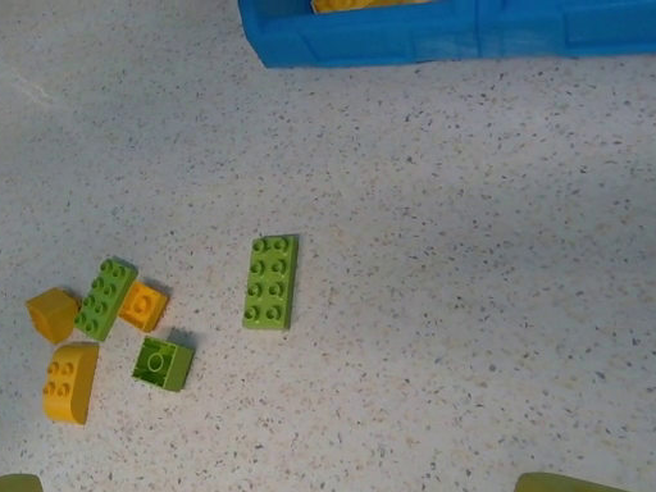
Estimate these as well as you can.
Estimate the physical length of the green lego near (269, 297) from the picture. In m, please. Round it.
0.06
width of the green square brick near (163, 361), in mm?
38
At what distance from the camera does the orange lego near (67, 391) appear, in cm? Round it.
38
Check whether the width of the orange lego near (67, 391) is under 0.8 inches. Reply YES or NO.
NO
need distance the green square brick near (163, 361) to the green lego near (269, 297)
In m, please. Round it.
0.09
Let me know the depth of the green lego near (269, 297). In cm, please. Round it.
34
